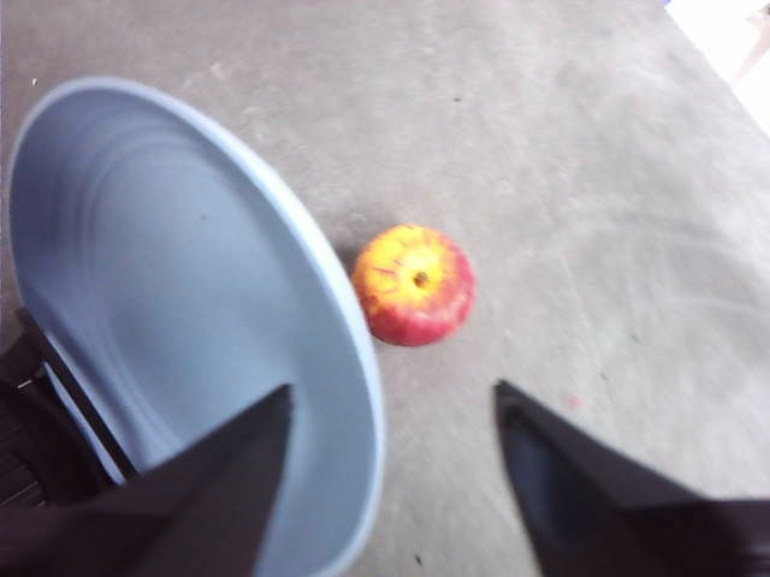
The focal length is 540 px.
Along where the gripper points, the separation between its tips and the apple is twenty centimetres.
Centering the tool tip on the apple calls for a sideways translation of one centimetre right.
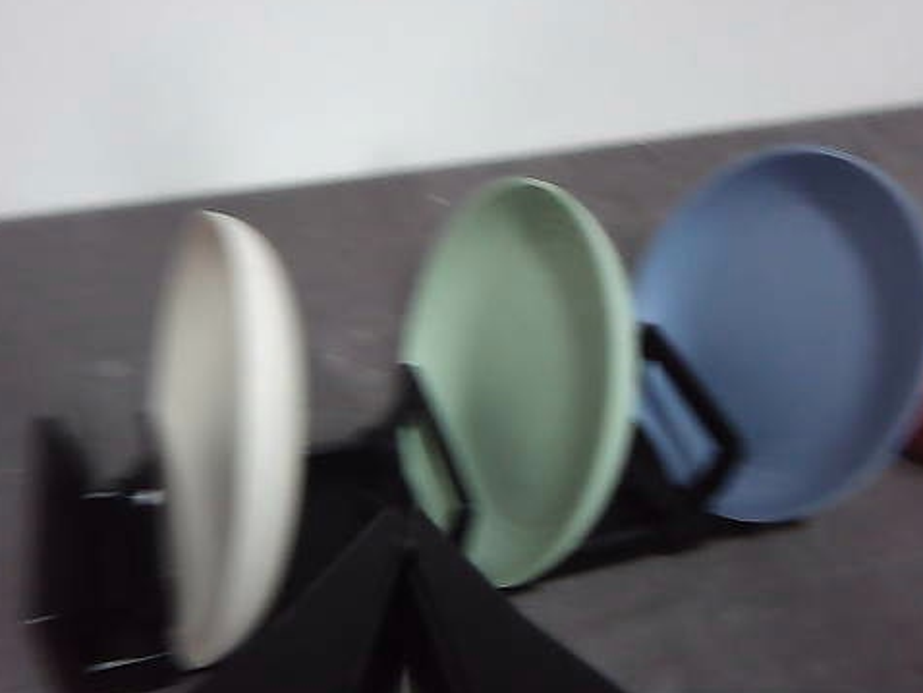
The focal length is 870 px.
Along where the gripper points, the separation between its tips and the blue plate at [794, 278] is thirty-seven centimetres.
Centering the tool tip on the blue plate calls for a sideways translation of twenty-two centimetres right.
